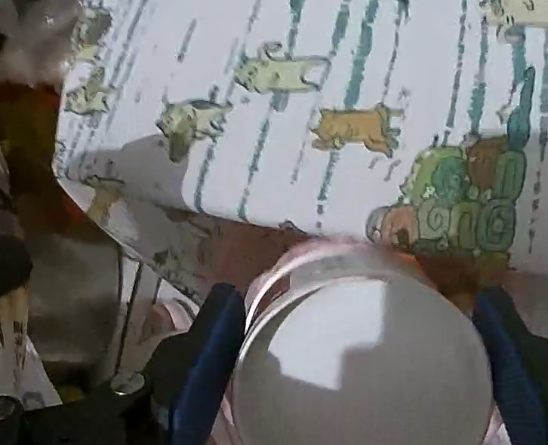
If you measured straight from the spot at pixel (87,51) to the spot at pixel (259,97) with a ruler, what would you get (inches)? ~7.0 in
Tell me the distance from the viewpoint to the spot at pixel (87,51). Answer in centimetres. The camera is 33.0 cm from the spot at pixel (87,51).
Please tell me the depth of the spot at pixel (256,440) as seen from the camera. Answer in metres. About 0.103 m.
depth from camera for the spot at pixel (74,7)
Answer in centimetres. It's about 42.9 cm away.
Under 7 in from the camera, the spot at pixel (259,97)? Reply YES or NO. NO.
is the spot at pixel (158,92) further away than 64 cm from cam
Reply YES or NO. NO.
